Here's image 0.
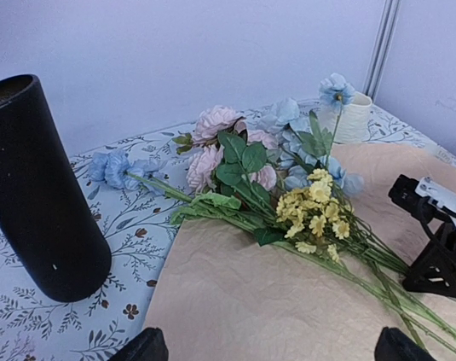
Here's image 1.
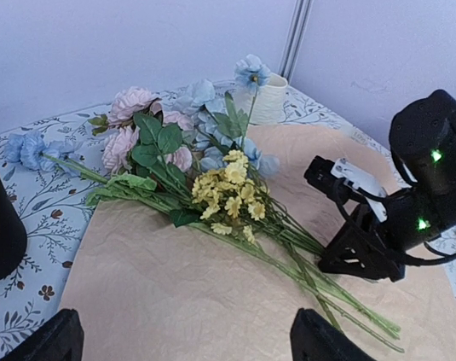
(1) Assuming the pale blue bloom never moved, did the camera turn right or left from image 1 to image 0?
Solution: Left.
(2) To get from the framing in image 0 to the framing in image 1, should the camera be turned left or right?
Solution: Right.
